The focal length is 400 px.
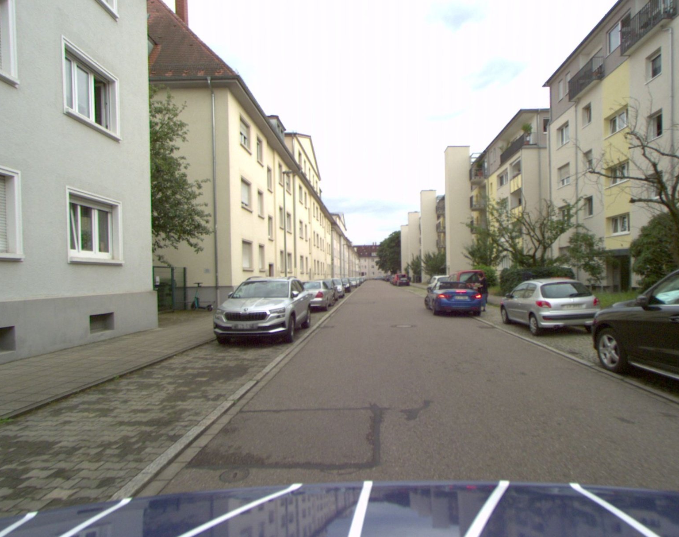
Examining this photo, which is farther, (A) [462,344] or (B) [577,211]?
(B) [577,211]

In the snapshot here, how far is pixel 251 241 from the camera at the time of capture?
2158cm

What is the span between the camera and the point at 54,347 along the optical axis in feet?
27.2

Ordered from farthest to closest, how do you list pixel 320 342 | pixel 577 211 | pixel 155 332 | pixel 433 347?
pixel 577 211, pixel 155 332, pixel 320 342, pixel 433 347

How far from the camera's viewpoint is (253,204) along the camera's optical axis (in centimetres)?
2190

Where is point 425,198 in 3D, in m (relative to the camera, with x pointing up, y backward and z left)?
(12.24, -70.04, -15.33)

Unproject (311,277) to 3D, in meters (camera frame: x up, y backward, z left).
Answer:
(-0.90, -39.65, 2.58)

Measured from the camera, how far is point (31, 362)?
7.71 m

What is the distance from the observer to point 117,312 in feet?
33.6

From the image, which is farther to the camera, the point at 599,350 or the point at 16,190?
the point at 16,190

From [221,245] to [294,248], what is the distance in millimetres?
14590

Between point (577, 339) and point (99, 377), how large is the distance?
35.1 feet

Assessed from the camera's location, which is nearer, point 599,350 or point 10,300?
point 599,350

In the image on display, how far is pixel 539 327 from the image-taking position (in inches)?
380

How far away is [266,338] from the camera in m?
9.01

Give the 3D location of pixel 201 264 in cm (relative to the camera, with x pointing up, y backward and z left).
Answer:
(15, -1860, 611)

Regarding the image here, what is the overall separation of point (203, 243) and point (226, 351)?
6473mm

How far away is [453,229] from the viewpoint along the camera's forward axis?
150 feet

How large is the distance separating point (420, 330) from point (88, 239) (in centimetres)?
899

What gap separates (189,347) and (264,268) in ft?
47.2

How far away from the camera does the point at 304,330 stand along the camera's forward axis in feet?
40.2

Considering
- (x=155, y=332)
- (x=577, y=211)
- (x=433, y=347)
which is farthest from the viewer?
(x=577, y=211)

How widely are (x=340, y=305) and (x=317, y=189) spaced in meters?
26.8
